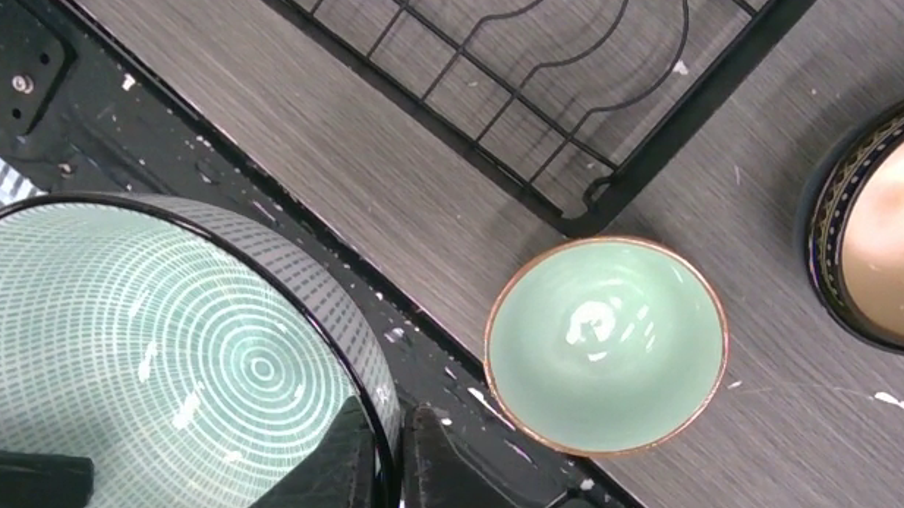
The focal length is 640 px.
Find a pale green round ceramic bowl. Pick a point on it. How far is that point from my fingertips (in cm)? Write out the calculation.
Where the fingertips would meet: at (391, 414), depth ≈ 14.9 cm
Pale green round ceramic bowl: at (607, 318), depth ≈ 34.8 cm
Forward = object depth - fingertip depth = 34.8 - 14.9 = 19.9 cm
Right of the fingertips ≈ 11.4 cm
Down from the fingertips ≈ -2.9 cm
Total distance = √(forward² + right² + down²) = √(19.9² + 11.4² + (-2.9)²) = 23.1 cm
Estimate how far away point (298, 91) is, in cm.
35.9
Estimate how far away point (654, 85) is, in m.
0.319
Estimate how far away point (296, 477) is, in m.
0.096
